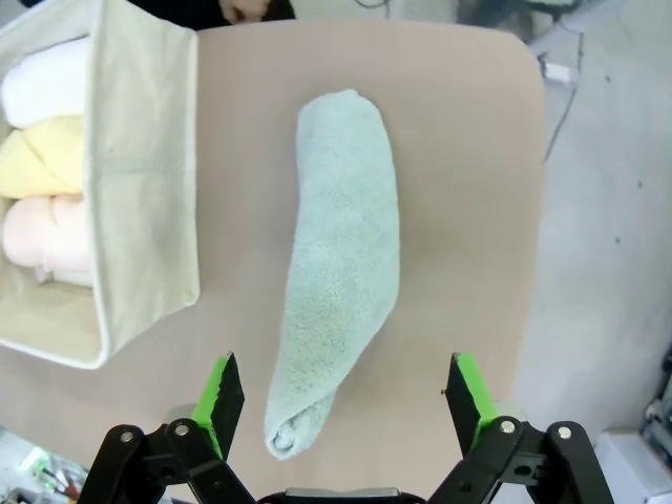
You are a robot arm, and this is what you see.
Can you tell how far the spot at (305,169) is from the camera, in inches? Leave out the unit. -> 10.6
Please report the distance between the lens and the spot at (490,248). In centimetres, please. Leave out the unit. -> 33.0
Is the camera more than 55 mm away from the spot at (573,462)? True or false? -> true
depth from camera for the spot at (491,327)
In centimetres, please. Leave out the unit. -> 34.6
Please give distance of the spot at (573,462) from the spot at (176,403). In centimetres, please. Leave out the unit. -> 42.9
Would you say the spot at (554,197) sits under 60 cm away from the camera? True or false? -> false
